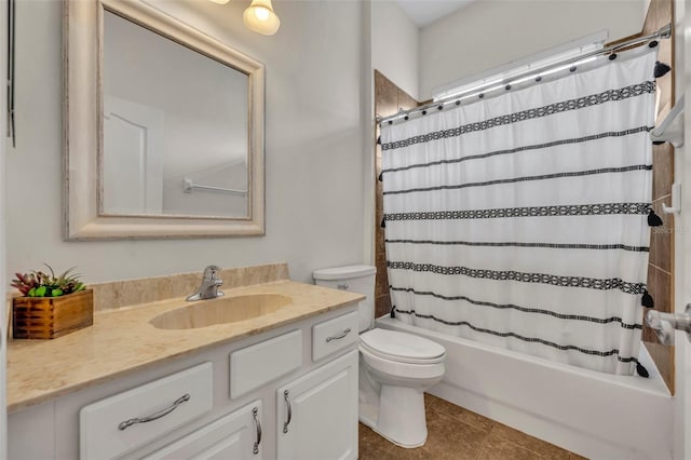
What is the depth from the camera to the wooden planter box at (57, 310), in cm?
76.7
